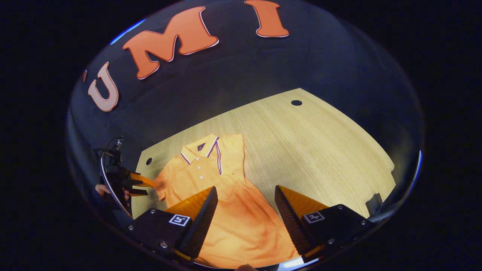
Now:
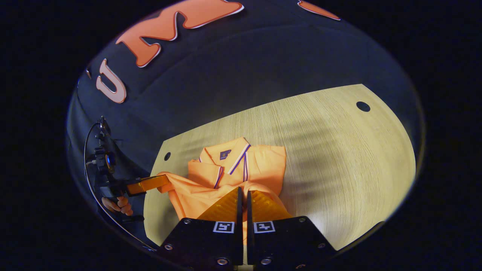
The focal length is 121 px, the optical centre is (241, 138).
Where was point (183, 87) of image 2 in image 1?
[168, 99]
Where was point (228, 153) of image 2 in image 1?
[203, 145]
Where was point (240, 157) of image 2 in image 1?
[212, 146]
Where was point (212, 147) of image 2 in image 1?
[191, 144]
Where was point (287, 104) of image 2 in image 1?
[242, 110]
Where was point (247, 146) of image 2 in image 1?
[216, 138]
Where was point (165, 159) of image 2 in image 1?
[147, 164]
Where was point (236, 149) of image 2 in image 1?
[209, 142]
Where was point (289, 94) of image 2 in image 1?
[242, 103]
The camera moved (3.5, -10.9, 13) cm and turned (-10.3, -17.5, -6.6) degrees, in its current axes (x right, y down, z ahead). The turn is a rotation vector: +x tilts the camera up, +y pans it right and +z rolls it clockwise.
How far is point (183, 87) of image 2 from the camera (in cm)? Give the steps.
Match in image 1: (168, 99)
Lens distortion: too large to triangulate
Estimated depth ~ 32.0 cm
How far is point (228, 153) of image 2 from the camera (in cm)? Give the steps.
Match in image 1: (203, 145)
Lens distortion: small
With the camera's turn undone = (203, 145) rotated by (10.3, 17.5, 6.6) degrees = (242, 121)
Disparity in y = 121 - 153 = -32 px
Pixels from centre = 121 - 138 = -17 px
Depth = (focal length * move down - pixels from centre * move ahead) / disparity = (121 * (-10.9) - (-17) * 13) / (-32) = (-1318.9 - (-221)) / (-32) = -1097.9 / (-32) = 34.3 cm
